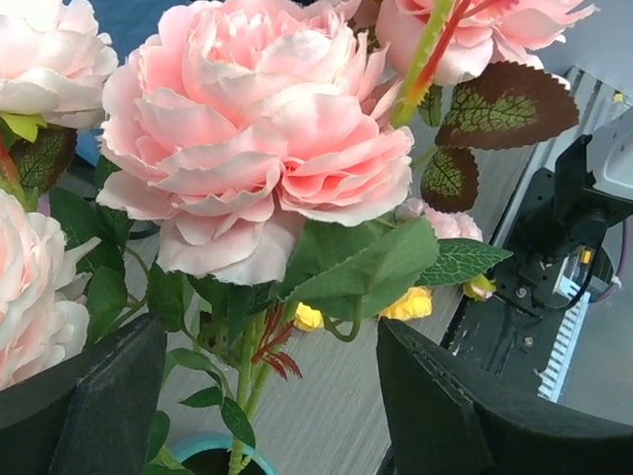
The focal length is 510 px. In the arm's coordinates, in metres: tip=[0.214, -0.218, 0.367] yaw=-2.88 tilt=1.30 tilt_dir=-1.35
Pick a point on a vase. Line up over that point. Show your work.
Vase: at (202, 457)
Spot straight below the gripper: (266, 322)
Gap right in the picture ≈ -0.013 m
Gap up in the picture ≈ -0.029 m
Picture right, in the arm's axes = (cos(yaw), sin(yaw)) = (cos(-2.88), sin(-2.88)) = (-0.966, -0.259)
Picture up, in the arm's axes = (-sin(yaw), cos(yaw)) = (0.259, -0.966)
Move = gap right × picture right + gap up × picture up = -0.013 × (-0.966, -0.259) + (-0.029) × (0.259, -0.966) = (0.005, 0.031) m
New position = tip + move = (0.214, -0.218) + (0.005, 0.031) = (0.219, -0.187) m
Length of the move = √(0.005² + 0.031²) = 0.031 m
Lined up to begin with (within 0.02 m)? 0.031 ≥ 0.02, so no
